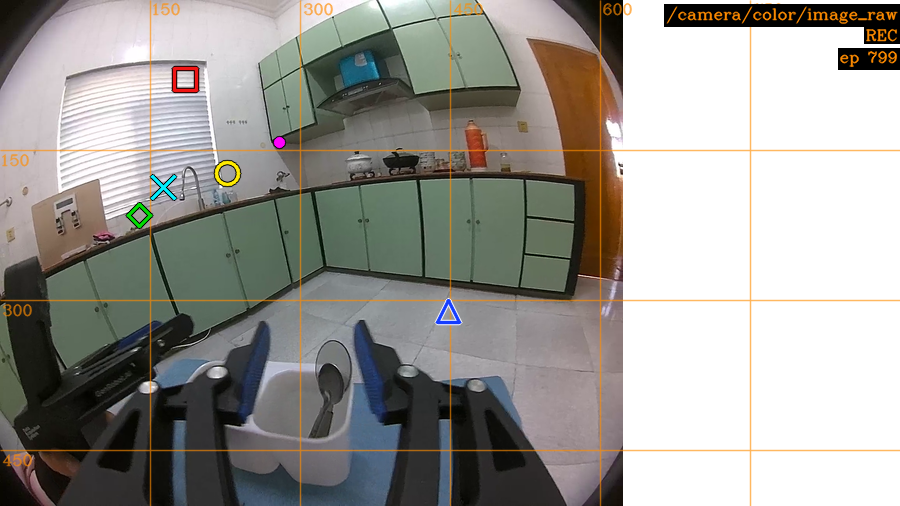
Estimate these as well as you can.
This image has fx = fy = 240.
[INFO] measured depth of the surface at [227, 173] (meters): 2.0
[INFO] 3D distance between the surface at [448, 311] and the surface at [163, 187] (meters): 2.2
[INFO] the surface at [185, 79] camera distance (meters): 1.5
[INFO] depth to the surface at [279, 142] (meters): 2.3
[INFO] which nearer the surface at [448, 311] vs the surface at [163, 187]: surface at [448, 311]
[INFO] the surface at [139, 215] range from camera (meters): 1.5
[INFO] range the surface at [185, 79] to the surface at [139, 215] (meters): 1.3
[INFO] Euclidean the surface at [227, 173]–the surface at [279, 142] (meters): 0.7
